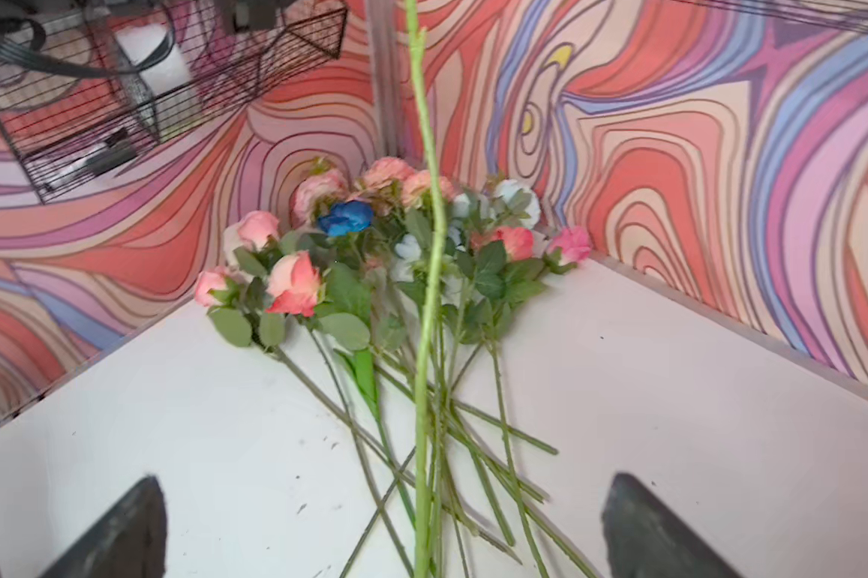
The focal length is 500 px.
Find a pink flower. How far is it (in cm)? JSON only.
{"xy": [293, 283], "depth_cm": 59.3}
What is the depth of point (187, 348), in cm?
64.5
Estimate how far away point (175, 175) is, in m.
0.700
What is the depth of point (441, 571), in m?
0.431
